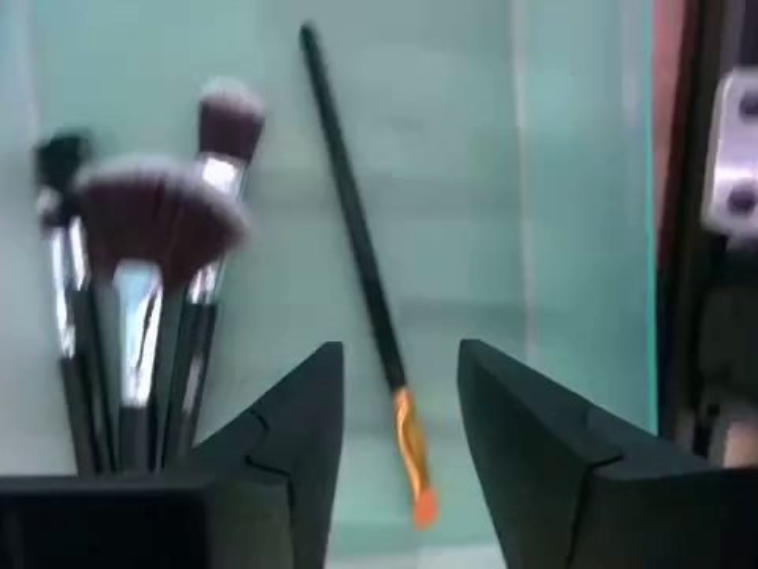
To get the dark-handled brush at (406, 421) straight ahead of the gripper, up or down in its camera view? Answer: down
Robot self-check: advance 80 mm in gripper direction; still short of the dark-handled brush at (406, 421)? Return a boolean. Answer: false
